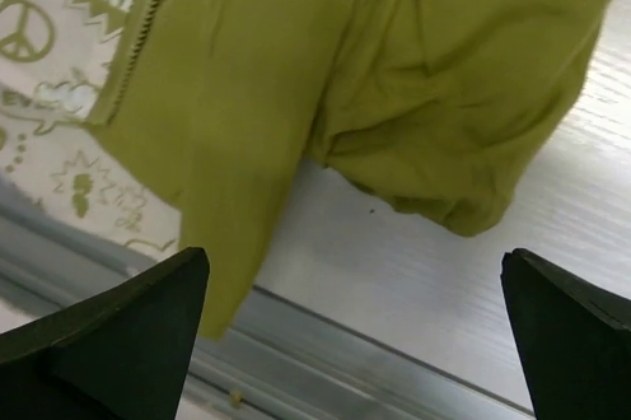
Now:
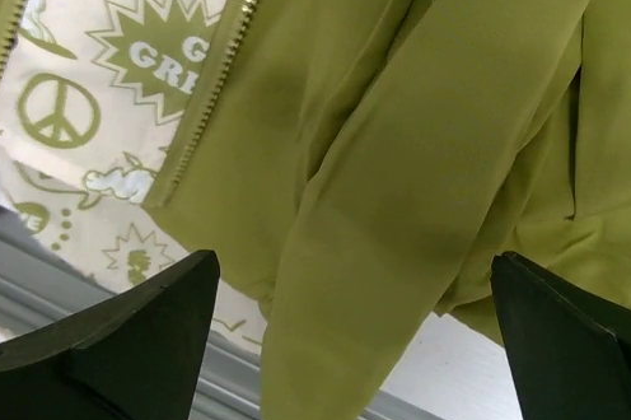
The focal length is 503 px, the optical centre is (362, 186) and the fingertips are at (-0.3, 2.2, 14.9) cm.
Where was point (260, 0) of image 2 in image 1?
out of view
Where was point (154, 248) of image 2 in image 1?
[98, 173]
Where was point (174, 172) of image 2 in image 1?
[116, 91]
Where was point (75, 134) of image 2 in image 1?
[33, 50]
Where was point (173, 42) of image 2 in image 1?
out of view
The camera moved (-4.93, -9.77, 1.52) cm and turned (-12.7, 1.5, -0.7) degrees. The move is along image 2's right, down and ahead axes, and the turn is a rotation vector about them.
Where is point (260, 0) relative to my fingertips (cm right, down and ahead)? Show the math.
Match in image 1: out of view, so can't triangulate
Depth by eye ≈ 17.8 cm
Right of the camera = (x − centre x) × depth / focal length = (260 − 362) × 17.8 / 503 = -3.6 cm
Down from the camera = (y − centre y) × depth / focal length = (0 − 186) × 17.8 / 503 = -6.6 cm
Offset = (right, down, depth) − fingertips = (-3.6, -6.6, 17.8) − (-0.3, 2.2, 14.9) = (-3.3, -8.8, 2.9) cm
Would closing now pinch that exact spot? no
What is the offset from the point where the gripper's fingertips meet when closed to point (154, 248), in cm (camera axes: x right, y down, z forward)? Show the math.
Match in image 1: (98, 173)
Lens distortion: small
With the camera's turn undone = (98, 173) rotated by (12.7, -1.5, 0.7) degrees = (73, 54)
Parallax in y = 54 − 248 = -194 px
Pixels from centre = 54 − 186 = -132 px
Depth = (focal length × move down − pixels from centre × move ahead) / parallax = (503 × (-9.77) − (-132) × 1.52) / (-194) = (-4914.31 − (-200.64)) / (-194) = -4713.67 / (-194) = 24.3 cm
Right of the camera ≈ -10.2 cm
Down from the camera ≈ 3.0 cm
Offset = (right, down, depth) − fingertips = (-10.2, 3.0, 24.3) − (-0.3, 2.2, 14.9) = (-9.9, 0.8, 9.4) cm
Would closing now pinch that exact spot? no
